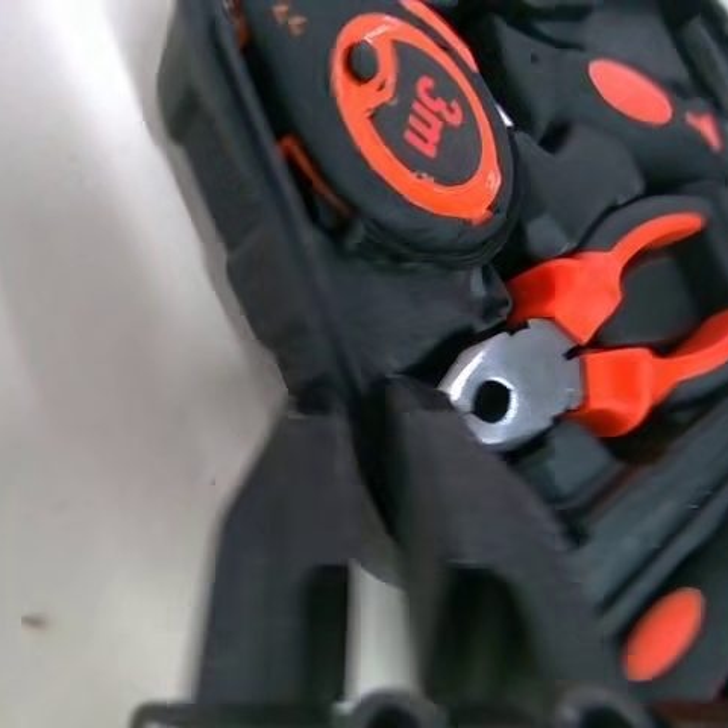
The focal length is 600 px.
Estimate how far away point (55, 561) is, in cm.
9.5
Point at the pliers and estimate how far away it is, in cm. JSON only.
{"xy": [527, 378], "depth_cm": 11.5}
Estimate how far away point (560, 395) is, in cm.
11.8
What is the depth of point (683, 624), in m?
0.129
